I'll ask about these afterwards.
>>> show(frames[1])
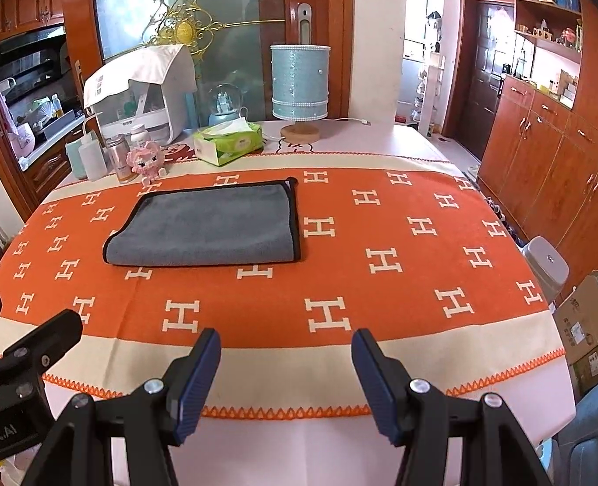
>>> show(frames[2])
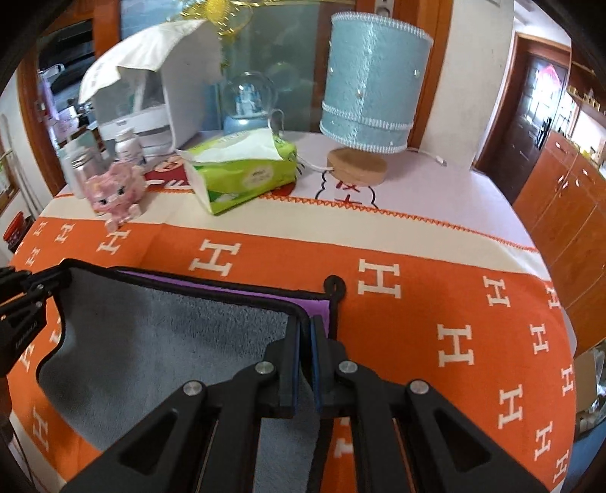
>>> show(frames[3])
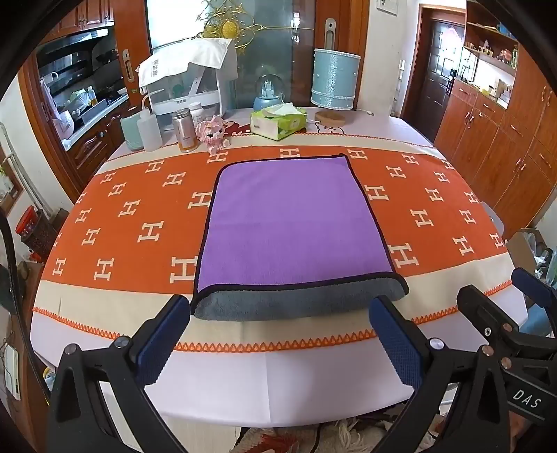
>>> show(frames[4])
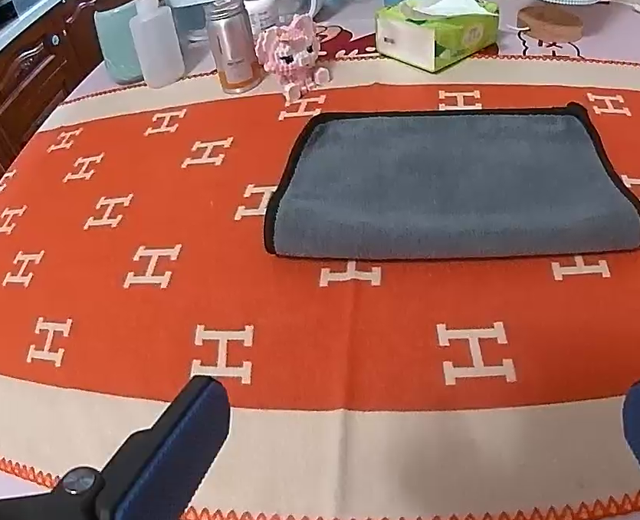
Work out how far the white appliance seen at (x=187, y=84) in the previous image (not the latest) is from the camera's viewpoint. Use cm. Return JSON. {"value_cm": 51}
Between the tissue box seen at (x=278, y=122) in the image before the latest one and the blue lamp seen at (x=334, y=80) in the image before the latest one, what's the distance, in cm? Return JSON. {"value_cm": 22}
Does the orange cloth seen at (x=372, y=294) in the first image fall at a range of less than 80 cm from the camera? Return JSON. {"value": true}
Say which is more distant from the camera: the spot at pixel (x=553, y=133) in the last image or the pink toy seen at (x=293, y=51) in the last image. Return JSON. {"value": "pink toy seen at (x=293, y=51) in the last image"}
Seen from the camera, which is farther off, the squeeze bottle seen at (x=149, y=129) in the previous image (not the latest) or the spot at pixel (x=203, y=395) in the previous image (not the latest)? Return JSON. {"value": "squeeze bottle seen at (x=149, y=129) in the previous image (not the latest)"}
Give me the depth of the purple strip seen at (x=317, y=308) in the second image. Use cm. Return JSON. {"value_cm": 19}
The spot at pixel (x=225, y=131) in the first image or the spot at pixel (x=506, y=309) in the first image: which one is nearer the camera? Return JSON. {"value": "spot at pixel (x=506, y=309) in the first image"}
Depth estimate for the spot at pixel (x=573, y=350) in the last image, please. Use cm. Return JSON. {"value_cm": 28}
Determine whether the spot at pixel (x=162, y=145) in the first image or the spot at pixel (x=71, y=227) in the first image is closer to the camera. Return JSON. {"value": "spot at pixel (x=71, y=227) in the first image"}
